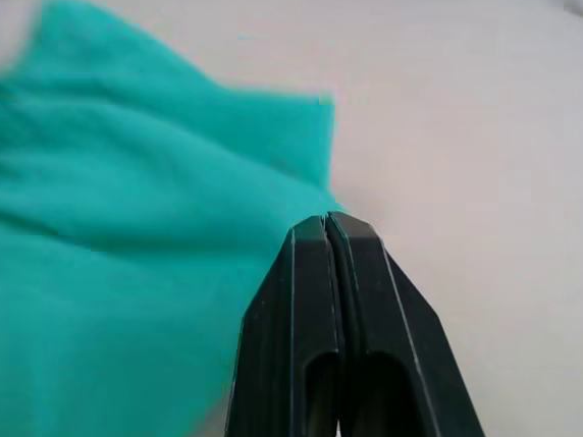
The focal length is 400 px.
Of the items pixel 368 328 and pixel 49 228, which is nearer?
pixel 368 328

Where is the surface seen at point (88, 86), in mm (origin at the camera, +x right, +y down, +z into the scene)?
(-94, -61, 186)

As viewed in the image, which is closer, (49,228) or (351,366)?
(351,366)

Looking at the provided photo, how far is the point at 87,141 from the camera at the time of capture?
0.165m

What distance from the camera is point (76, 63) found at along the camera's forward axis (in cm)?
19.3

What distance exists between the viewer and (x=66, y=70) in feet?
0.626

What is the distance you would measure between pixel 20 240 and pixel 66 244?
0.65 inches

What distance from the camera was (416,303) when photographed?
0.064 meters

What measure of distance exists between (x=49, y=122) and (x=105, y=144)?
3.1 centimetres

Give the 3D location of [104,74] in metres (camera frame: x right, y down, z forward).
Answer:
(-0.087, -0.067, 0.188)

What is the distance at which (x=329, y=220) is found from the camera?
0.276 feet

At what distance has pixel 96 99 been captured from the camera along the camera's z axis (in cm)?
18.1

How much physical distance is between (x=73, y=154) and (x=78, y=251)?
43 mm

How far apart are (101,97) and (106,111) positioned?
0.020 meters

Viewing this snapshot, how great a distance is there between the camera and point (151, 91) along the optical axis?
0.180 metres

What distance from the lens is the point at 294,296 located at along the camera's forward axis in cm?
6.3

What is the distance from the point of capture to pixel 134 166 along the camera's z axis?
0.155 meters

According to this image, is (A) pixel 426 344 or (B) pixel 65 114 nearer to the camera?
(A) pixel 426 344

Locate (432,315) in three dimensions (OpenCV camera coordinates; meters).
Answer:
(0.022, 0.015, 0.063)
